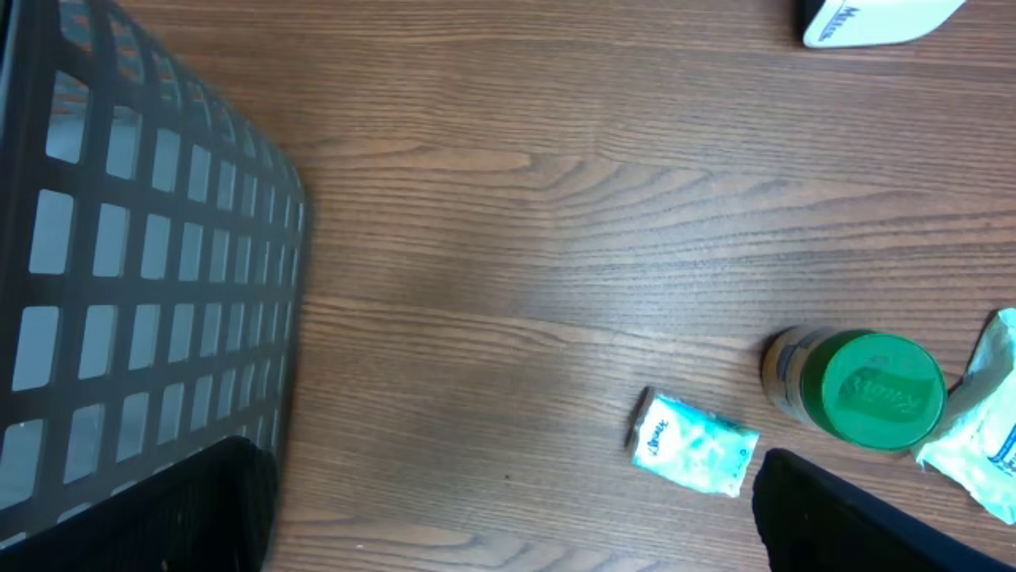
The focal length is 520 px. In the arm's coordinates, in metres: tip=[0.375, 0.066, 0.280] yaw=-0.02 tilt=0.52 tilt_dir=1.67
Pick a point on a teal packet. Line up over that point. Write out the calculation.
Teal packet: pixel (692, 447)
Where the gripper would land: (534, 356)
Error right in the image ≈ 0.106 m
Error up in the image ≈ -0.058 m
Image right, in the arm's axes = (cos(yaw), sin(yaw)) = (cos(-0.02), sin(-0.02)) = (1.000, -0.020)
Image up, in the arm's axes = (-sin(yaw), cos(yaw)) = (0.020, 1.000)
Move = error right · image right + error up · image up = 0.106 · (1.000, -0.020) + (-0.058) · (0.020, 1.000) = (0.105, -0.060) m
Goal = tip + move = (0.375, 0.066) + (0.105, -0.060) = (0.480, 0.006) m
Distance to move = √(0.105² + (-0.060)²) = 0.121 m
Lined up before the move (within 0.02 m)? 0.121 ≥ 0.02, so no
